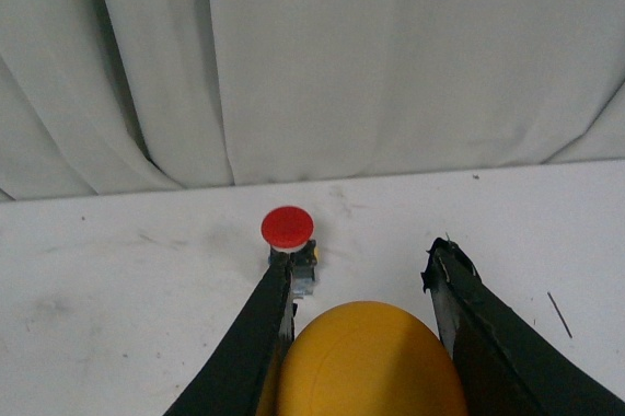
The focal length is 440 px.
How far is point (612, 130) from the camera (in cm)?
40.6
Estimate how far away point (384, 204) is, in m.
0.424
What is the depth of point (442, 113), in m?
0.379
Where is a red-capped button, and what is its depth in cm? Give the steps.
Position in the image: (288, 224)
Endpoints: (270, 245), (304, 211)
Size in pixels = sqrt((304 - 270)^2 + (245 - 211)^2) = 48 px
True size ≈ 3.6 cm
Depth = focal length * true size / size in pixels = 440 * 3.6 / 48 = 33.0 cm
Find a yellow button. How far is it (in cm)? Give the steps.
Position in the image: (366, 361)
Endpoints: (285, 360), (450, 360)
Size in pixels = 450 - 285 = 165 px
True size ≈ 3.1 cm
Depth = focal length * true size / size in pixels = 440 * 3.1 / 165 = 8.3 cm
